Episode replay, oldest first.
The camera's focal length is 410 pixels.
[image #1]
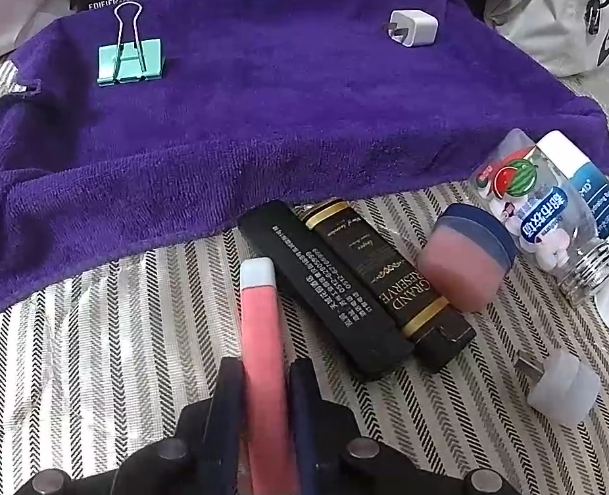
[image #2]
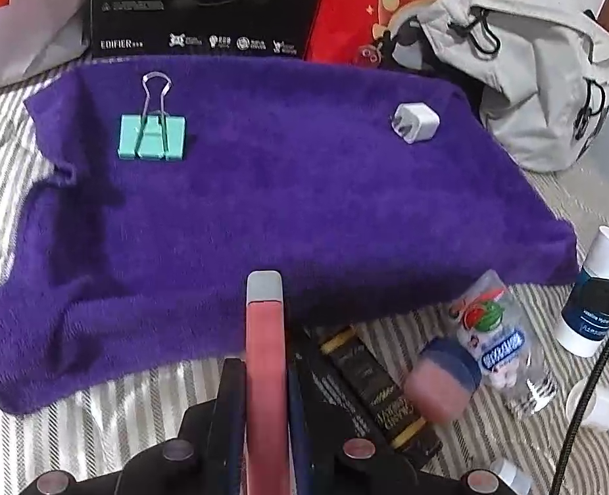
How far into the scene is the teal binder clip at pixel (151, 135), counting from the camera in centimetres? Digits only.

23.4

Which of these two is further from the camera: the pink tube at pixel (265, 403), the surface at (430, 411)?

surface at (430, 411)

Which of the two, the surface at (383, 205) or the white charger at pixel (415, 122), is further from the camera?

white charger at pixel (415, 122)

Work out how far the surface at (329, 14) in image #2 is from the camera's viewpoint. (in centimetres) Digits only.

34.3

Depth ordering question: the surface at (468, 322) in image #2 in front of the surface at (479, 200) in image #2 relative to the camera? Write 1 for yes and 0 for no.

1

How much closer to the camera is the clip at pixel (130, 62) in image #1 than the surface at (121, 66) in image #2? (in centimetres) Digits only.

3.3

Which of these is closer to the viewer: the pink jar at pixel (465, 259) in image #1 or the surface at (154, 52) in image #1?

pink jar at pixel (465, 259) in image #1

